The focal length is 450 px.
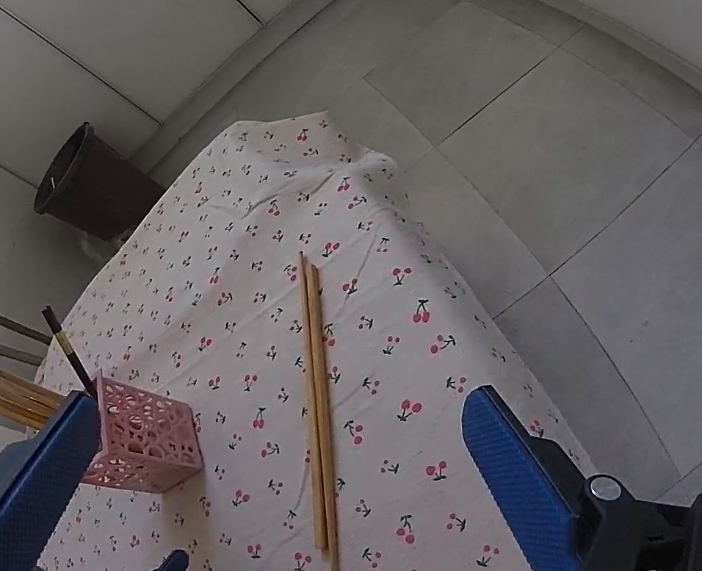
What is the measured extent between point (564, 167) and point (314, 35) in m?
0.80

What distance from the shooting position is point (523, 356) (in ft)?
1.67

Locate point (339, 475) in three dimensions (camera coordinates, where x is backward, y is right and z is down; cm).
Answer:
(-28.6, -0.5, 12.8)

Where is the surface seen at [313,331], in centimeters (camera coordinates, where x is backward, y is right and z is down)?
(-34.2, -2.8, 3.5)

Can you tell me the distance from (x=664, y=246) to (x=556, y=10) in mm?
500

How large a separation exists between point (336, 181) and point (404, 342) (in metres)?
0.18

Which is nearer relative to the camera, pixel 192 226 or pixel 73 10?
pixel 192 226

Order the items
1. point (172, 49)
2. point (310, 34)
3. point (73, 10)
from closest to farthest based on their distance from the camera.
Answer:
1. point (73, 10)
2. point (172, 49)
3. point (310, 34)

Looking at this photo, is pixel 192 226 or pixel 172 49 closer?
pixel 192 226

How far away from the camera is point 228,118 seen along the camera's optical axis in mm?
1119

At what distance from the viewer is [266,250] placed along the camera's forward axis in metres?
0.41

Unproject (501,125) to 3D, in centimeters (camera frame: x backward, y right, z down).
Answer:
(-64.6, 24.1, -24.2)

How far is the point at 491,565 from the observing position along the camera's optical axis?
0.692 ft

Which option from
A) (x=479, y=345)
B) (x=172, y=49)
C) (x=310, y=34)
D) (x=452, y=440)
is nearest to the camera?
(x=452, y=440)

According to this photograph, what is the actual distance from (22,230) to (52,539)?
873 millimetres

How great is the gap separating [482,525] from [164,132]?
49.57 inches

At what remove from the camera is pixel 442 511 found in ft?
0.79

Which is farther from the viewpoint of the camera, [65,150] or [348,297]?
[65,150]

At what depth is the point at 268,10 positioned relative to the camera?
102.7 cm

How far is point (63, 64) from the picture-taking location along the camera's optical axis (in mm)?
882

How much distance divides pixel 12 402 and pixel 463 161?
0.65m

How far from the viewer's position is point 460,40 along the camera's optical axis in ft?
2.52

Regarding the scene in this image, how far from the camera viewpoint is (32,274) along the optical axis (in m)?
0.92
